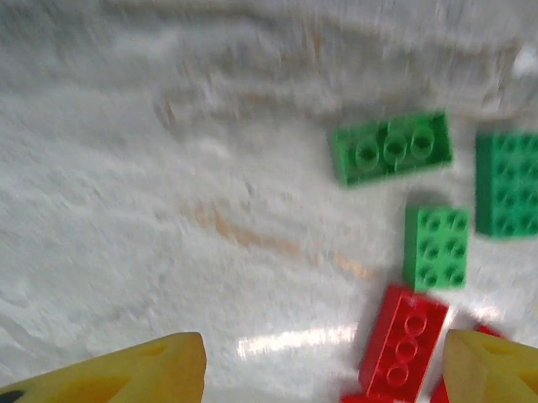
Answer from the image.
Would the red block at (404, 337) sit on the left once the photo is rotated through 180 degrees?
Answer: Yes.
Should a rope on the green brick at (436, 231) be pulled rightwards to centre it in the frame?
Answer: No.
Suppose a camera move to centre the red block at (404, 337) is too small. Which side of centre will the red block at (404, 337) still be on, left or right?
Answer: Right.
